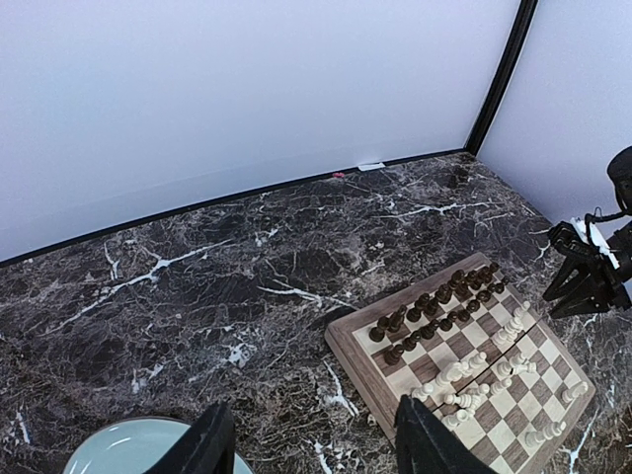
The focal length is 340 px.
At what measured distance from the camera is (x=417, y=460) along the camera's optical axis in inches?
2.40

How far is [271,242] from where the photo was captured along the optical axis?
1.547 ft

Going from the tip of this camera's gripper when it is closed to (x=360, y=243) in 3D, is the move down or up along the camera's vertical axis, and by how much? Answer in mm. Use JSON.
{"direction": "up", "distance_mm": 47}

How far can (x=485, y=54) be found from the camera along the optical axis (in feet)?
2.056

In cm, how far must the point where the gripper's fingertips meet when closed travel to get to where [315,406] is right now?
25.6

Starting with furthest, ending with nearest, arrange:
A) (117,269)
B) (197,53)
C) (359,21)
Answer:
1. (359,21)
2. (117,269)
3. (197,53)

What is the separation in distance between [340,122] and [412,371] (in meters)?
0.424

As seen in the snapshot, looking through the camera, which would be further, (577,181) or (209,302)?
(577,181)

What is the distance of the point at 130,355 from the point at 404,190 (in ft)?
1.707

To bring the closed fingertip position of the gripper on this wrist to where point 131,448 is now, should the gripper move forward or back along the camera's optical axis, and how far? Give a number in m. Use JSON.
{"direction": "forward", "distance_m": 0.150}

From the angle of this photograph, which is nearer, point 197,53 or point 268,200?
point 197,53

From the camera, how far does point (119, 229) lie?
0.445 m

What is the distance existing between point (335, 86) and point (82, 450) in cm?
58.5

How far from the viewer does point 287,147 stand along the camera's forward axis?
554 mm

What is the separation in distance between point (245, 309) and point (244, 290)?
0.028m

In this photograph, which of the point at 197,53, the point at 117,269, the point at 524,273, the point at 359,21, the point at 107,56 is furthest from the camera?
the point at 524,273

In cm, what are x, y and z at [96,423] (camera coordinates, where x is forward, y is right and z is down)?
(26.2, -21.4, 18.7)

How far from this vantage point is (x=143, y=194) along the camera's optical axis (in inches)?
18.30

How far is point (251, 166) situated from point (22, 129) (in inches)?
13.96

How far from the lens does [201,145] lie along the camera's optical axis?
46.6 centimetres

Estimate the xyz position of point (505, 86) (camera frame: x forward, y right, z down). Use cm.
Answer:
(70.1, 50.2, -38.6)

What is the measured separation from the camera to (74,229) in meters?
0.431

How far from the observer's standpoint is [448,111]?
0.704 m

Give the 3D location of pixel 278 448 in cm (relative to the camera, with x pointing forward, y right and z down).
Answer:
(28.3, -2.7, 20.2)

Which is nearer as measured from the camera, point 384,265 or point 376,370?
point 376,370

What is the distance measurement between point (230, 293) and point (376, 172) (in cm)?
38.1

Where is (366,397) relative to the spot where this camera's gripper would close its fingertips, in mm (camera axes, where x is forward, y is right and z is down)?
(227, 59, 109)
